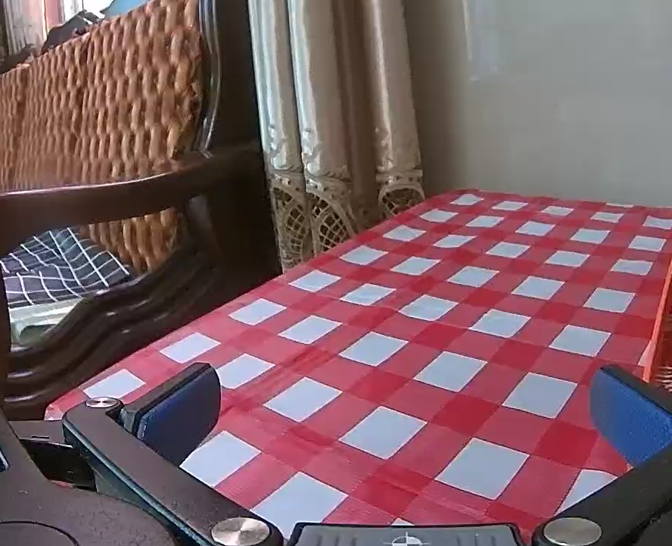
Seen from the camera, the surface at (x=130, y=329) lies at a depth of 0.731 m.
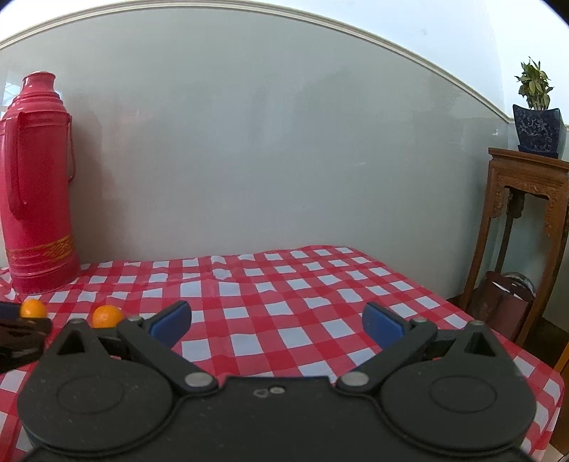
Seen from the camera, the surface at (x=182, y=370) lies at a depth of 0.059 m.
